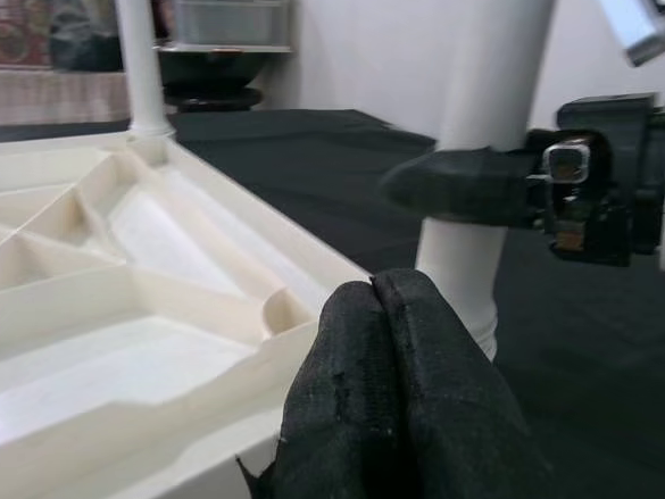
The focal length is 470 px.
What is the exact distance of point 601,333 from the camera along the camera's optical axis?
32.0 centimetres

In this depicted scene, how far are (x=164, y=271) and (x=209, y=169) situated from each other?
0.155 m

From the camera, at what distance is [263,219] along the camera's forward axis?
364 mm

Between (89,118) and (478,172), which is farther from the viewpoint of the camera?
(89,118)

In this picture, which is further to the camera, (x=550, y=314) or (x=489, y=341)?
(x=550, y=314)

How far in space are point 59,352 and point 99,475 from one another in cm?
10.8

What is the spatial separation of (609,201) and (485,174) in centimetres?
4.4

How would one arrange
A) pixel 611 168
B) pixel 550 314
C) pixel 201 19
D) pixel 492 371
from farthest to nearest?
pixel 201 19
pixel 550 314
pixel 611 168
pixel 492 371

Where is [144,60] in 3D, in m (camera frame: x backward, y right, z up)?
(-0.529, -0.214, 0.216)

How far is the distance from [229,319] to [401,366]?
21.4cm

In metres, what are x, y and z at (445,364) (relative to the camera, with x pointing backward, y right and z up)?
(-0.064, 0.016, -0.016)

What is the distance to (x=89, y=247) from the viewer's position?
342 mm

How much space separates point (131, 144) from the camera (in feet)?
1.744

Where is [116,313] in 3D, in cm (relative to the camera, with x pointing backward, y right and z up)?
(-28.6, -13.2, -3.9)

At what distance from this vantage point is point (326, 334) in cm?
7.6

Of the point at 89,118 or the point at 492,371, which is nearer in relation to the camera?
the point at 492,371

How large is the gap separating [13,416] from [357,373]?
224mm

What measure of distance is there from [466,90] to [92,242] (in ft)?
0.947

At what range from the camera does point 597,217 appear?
0.161 m

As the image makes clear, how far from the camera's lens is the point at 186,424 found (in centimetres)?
19.4

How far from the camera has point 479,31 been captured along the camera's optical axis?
179mm

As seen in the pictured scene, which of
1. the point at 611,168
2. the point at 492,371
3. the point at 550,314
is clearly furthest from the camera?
the point at 550,314

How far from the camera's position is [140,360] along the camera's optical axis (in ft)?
0.835
